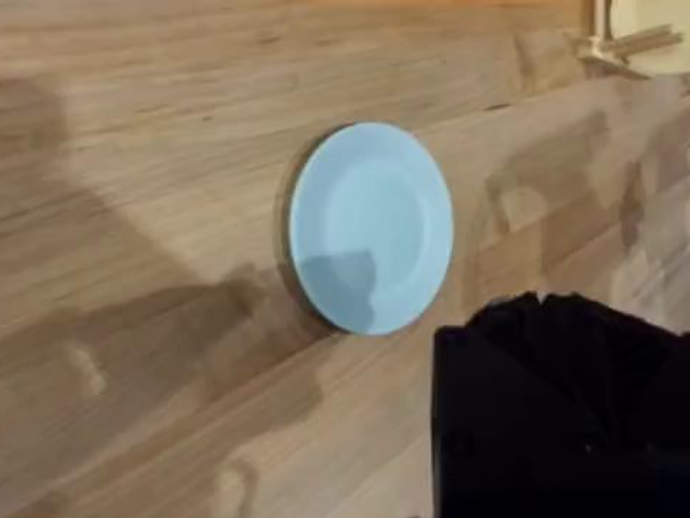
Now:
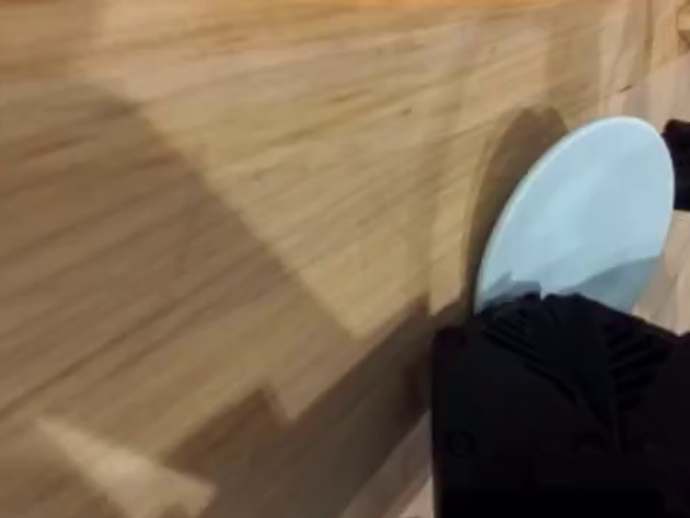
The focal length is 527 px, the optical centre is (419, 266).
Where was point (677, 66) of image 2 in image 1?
[592, 88]
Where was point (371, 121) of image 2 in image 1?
[174, 123]
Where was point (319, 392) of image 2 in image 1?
[144, 286]
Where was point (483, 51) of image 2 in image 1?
[284, 81]
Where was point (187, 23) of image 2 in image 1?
[28, 73]
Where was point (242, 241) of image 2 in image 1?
[72, 183]
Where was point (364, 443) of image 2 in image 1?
[193, 332]
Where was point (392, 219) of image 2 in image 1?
[201, 184]
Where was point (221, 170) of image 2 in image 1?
[54, 144]
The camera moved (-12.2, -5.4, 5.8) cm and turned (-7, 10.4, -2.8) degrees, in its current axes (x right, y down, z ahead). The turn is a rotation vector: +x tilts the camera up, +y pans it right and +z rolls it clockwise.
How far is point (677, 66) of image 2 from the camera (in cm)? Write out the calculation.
In image 1: (592, 88)
Lens distortion: small
With the camera's turn undone = (592, 88) rotated by (7, -10.4, 2.8) degrees = (507, 29)
Parallax in x = 507 - 677 = -170 px
Pixels from centre = 507 - 419 = 88 px
Depth = (focal length * move right - pixels from centre * move ahead) / parallax = (527 * (-12.2) - 88 * 5.8) / (-170) = (-6429.4 - 510.4) / (-170) = -6939.8 / (-170) = 40.8 cm
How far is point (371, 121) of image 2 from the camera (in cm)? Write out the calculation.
In image 1: (174, 123)
Lens distortion: small
With the camera's turn undone = (174, 123) rotated by (7, -10.4, 2.8) degrees = (40, 13)
Parallax in x = 40 - 371 = -331 px
Pixels from centre = 40 - 419 = -379 px
Depth = (focal length * move right - pixels from centre * move ahead) / parallax = (527 * (-12.2) - (-379) * 5.8) / (-331) = (-6429.4 - (-2198.2)) / (-331) = -4231.2 / (-331) = 12.8 cm
